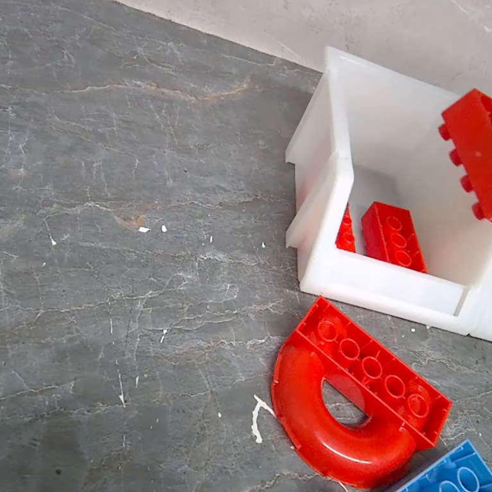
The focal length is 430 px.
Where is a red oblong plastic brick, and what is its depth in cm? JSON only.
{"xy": [361, 455], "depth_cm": 23.3}
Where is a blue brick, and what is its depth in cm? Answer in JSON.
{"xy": [456, 485], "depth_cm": 23.1}
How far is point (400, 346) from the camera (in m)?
0.30
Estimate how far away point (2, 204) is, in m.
0.27
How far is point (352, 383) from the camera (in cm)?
25.0
